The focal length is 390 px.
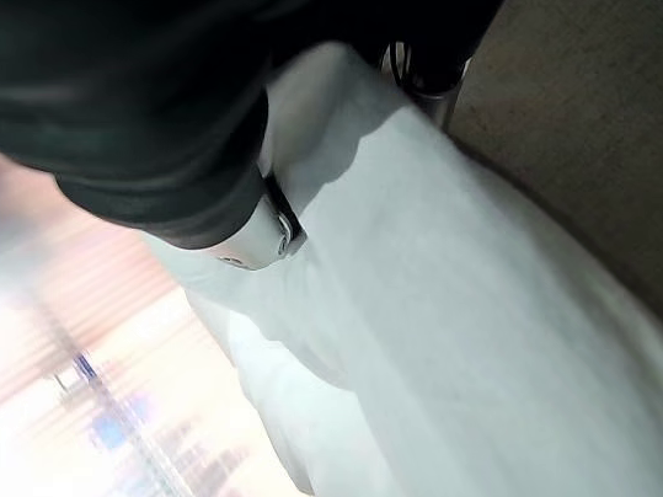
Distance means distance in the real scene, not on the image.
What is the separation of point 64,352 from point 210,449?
661 millimetres

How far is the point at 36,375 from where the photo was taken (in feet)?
4.248

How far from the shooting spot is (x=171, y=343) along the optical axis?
1.454 meters

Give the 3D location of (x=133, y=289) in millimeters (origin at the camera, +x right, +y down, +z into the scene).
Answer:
(-807, 167, 1501)

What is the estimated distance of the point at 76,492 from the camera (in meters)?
1.192

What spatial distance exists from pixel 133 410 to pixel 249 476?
487mm

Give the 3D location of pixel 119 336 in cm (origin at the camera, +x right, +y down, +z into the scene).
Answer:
(-82.2, 34.2, 141.9)

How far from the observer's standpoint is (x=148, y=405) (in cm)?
134.9

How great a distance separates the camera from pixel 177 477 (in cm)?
128.4

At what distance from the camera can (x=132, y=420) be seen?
1317 mm

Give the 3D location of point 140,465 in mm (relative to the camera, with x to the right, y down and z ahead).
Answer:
(-669, 765, 1269)

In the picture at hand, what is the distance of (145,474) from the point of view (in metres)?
1.263

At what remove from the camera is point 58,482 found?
1189 mm

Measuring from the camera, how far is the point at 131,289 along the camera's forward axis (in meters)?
1.499
